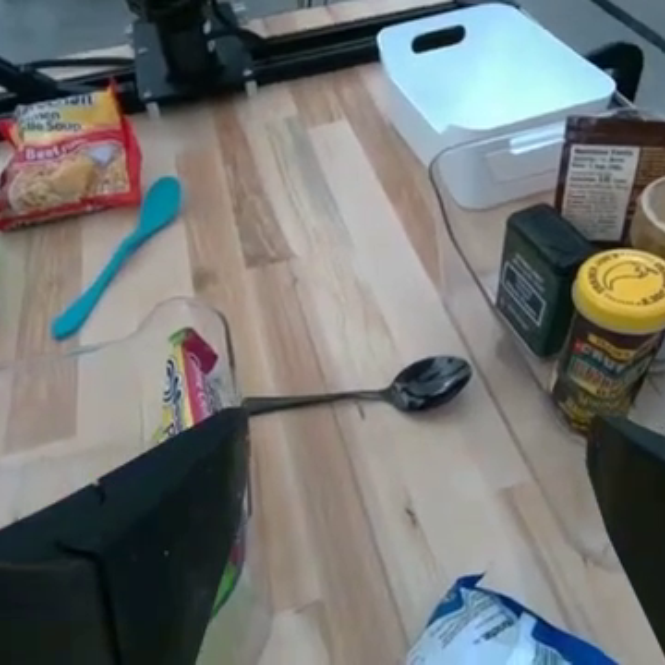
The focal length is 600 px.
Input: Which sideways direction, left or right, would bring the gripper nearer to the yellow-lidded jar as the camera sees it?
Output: right
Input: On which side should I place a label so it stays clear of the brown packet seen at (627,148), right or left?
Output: left
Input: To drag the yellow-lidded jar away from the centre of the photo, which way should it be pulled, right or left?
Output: right
